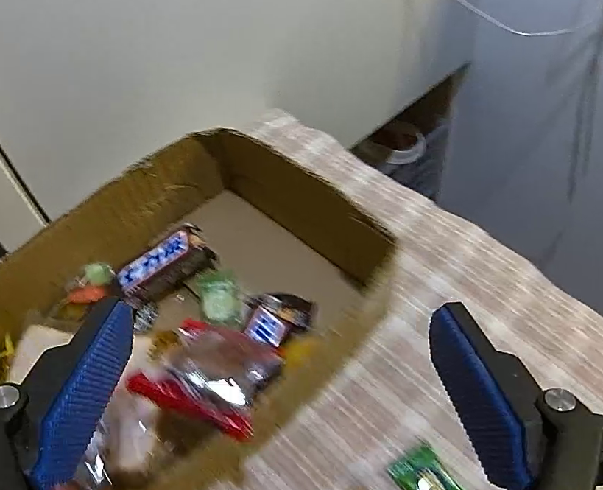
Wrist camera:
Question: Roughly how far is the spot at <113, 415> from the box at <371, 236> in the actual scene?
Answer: 0.162 metres

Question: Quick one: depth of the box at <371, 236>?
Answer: 0.240 metres

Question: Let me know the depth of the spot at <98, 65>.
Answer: 0.273 metres

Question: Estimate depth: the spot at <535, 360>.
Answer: 0.237 metres

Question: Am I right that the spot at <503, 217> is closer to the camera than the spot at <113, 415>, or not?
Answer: No

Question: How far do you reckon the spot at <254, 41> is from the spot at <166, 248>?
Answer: 0.197 metres

